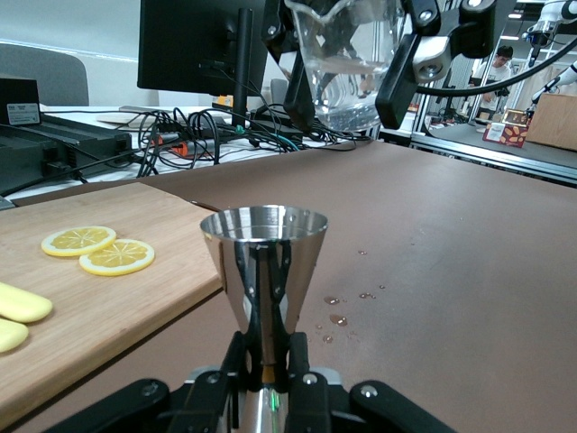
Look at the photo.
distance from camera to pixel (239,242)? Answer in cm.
10.2 centimetres from the camera.
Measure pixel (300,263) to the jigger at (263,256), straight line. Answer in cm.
Straight line: 1.3 centimetres.
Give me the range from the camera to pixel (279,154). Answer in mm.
I'd estimate 874 millimetres.
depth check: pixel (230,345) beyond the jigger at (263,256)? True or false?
true
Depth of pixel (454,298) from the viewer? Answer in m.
The depth is 0.368 metres.
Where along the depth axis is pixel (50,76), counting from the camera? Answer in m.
Approximately 1.569 metres.
